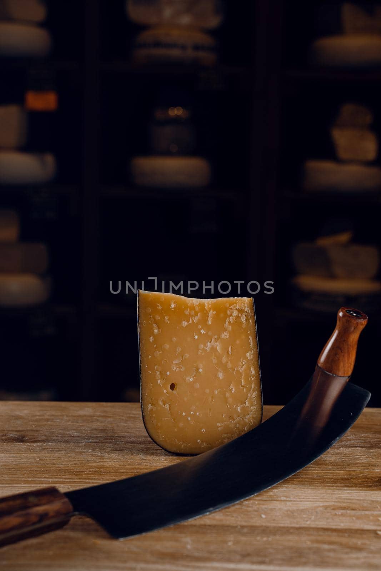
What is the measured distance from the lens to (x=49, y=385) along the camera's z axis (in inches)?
69.4

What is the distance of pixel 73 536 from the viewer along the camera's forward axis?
411mm

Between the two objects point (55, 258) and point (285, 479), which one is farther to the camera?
point (55, 258)

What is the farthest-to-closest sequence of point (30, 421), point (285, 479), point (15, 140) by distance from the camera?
point (15, 140), point (30, 421), point (285, 479)

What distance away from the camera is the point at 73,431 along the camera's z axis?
0.63m

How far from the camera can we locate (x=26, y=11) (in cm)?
155

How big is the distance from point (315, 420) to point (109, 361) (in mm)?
1376

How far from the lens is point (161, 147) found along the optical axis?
5.23ft

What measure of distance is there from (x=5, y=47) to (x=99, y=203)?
0.51 metres

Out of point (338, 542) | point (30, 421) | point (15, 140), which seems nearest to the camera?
point (338, 542)

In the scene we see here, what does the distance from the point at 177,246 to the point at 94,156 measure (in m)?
0.42

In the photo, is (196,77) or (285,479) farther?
(196,77)

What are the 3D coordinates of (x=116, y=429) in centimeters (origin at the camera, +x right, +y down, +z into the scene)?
(-9, 17, 64)

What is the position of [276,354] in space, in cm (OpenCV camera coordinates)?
(28, 23, 176)

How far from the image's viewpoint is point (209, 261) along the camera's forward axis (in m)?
1.79

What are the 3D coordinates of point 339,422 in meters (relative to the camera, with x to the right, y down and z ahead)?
(0.16, 0.14, 0.56)

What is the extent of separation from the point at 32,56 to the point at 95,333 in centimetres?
84

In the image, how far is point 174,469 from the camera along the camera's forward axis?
0.50 m

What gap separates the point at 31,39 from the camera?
5.10 ft

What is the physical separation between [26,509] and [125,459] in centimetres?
17

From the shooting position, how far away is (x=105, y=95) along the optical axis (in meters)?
1.67

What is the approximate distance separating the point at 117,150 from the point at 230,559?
1577 millimetres
